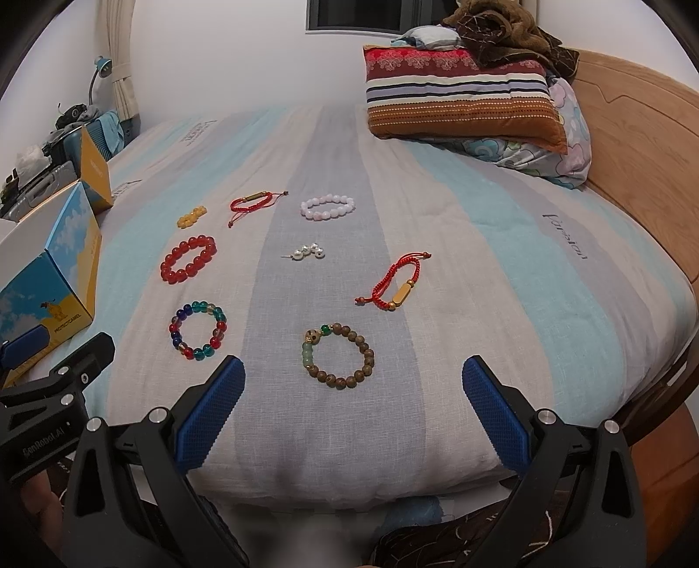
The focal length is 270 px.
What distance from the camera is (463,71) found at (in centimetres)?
62.1

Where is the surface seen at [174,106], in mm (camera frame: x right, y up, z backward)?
(-949, 930, -925)

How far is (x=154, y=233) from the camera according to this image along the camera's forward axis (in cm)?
32.7

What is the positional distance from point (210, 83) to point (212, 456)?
1478 mm

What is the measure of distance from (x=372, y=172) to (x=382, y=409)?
1.542 feet

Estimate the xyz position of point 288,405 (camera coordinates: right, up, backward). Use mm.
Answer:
(-51, -90, -183)

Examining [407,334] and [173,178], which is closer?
[407,334]

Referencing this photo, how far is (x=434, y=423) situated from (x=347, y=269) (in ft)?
0.591

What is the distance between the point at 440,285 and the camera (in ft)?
0.926

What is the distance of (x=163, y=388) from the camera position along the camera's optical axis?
0.175 meters

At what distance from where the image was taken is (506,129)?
0.614 metres

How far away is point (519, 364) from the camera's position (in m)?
0.212

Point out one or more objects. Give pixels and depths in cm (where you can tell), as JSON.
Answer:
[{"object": "striped pillow", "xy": [459, 98], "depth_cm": 63.6}, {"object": "striped bed", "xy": [503, 262], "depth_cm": 31.5}, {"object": "brown bead bracelet", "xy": [337, 362]}]

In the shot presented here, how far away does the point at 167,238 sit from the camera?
1.043ft

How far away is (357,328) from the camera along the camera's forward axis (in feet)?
0.782

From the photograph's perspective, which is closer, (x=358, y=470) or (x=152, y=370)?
(x=358, y=470)

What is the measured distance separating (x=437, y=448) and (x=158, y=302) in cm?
30.5

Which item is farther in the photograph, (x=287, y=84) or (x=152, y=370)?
(x=287, y=84)
